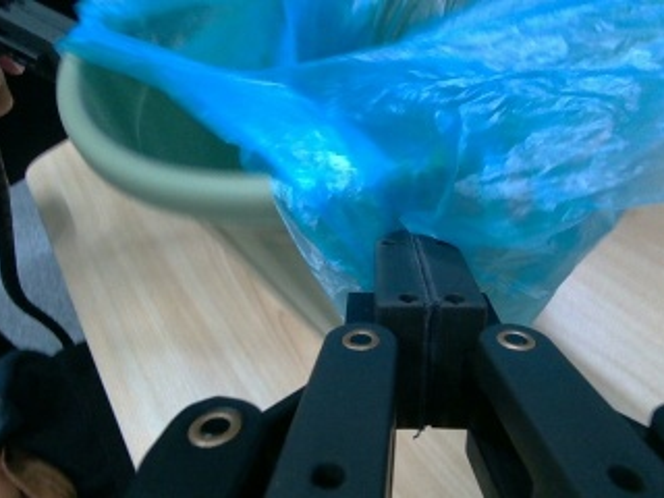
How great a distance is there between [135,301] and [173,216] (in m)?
0.08

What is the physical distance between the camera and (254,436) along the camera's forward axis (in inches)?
2.27

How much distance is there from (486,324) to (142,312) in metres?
0.33

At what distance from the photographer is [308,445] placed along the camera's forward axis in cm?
5.2

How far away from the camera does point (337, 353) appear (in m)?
0.07

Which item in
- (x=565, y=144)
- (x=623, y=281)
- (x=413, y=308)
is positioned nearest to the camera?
(x=413, y=308)

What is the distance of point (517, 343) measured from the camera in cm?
7.1

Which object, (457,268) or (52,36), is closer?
(457,268)

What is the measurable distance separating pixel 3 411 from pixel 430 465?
0.31 metres

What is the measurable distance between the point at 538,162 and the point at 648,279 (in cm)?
21.3

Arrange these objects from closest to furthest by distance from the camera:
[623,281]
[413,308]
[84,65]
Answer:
[413,308], [84,65], [623,281]

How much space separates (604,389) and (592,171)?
0.593 feet

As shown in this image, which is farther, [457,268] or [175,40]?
[175,40]

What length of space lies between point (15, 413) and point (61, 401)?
30 mm

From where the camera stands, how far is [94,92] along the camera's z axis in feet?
0.63

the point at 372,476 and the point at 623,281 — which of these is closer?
the point at 372,476

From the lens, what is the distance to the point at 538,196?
0.344 feet

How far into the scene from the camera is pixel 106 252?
40.4 centimetres

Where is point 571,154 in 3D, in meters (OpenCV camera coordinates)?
(0.059, -0.023, 0.107)

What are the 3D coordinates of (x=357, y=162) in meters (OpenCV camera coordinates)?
(0.006, -0.021, 0.107)

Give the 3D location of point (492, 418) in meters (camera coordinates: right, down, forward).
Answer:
(0.025, 0.027, 0.069)

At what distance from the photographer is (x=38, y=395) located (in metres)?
0.38

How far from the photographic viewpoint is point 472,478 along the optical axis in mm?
228
